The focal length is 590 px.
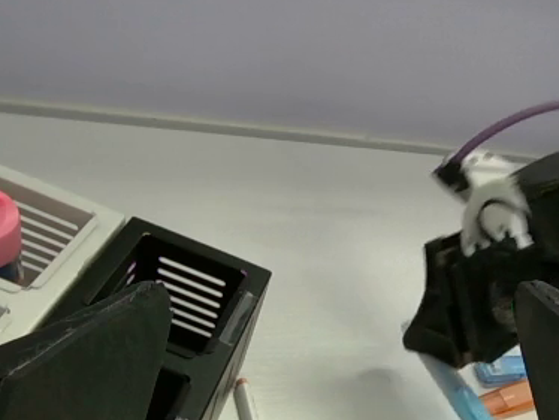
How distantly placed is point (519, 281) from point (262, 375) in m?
0.239

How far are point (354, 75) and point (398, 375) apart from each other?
1.315 feet

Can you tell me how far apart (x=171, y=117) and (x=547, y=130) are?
562 millimetres

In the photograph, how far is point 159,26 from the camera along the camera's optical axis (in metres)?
0.684

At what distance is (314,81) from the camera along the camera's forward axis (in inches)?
29.81

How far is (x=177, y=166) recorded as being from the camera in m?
0.676

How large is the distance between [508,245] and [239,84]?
0.454m

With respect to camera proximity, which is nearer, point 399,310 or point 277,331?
point 277,331

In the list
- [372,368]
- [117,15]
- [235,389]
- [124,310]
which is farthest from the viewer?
[117,15]

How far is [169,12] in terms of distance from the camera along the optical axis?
674 mm

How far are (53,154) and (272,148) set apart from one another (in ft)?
0.805

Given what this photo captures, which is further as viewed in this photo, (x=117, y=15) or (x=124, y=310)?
(x=117, y=15)

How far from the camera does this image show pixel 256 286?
1.321ft

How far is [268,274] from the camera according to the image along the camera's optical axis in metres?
0.413

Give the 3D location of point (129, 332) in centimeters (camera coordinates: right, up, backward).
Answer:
(-3.2, -2.7, -13.1)

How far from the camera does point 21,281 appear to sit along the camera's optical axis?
1.348 ft

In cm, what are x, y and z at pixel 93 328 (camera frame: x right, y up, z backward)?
(-3.5, -2.2, -11.6)

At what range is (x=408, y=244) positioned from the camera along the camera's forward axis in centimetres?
66.5

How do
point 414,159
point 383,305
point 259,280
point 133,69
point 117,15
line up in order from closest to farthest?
point 259,280
point 383,305
point 117,15
point 133,69
point 414,159

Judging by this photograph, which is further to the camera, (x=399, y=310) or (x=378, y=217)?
(x=378, y=217)

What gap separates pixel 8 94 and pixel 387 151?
1.525 feet

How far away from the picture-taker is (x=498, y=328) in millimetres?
397

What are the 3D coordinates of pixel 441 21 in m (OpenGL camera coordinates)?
(0.204, 0.237, -0.720)
